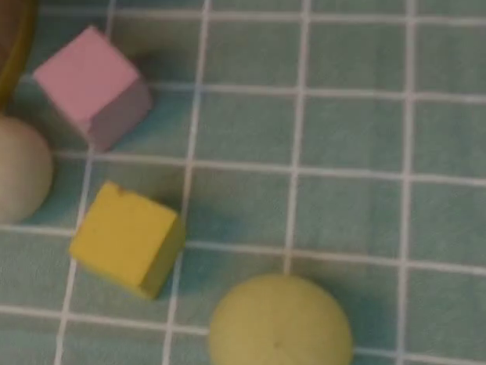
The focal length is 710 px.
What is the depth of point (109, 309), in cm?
31.7
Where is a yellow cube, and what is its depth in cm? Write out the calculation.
Pixel: (128, 240)
Edges: (85, 217), (173, 261)
Size in the image = sqrt((173 - 85)^2 + (261 - 217)^2) = 98 px
Real size: about 4.3 cm
Depth = focal length * real size / size in the image = 710 * 4.3 / 98 = 31.2 cm
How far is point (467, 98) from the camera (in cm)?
31.8
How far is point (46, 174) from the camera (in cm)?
32.3
